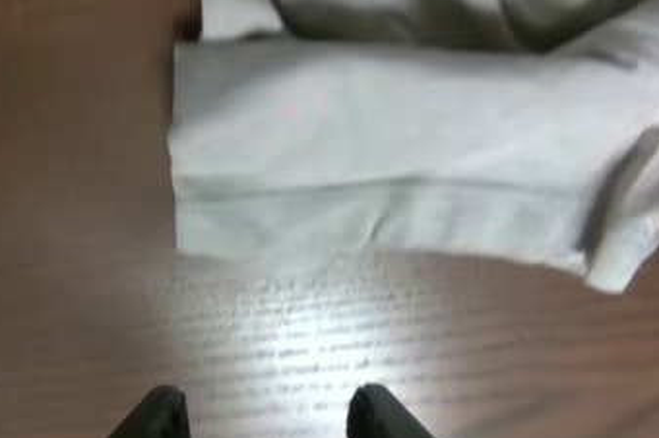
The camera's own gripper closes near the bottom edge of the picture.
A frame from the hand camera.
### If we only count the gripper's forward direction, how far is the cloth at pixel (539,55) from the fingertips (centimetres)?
~12.9 cm

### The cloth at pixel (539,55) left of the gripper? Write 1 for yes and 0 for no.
0

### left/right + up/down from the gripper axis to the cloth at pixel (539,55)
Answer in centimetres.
right by 8.7 cm; up by 2.4 cm

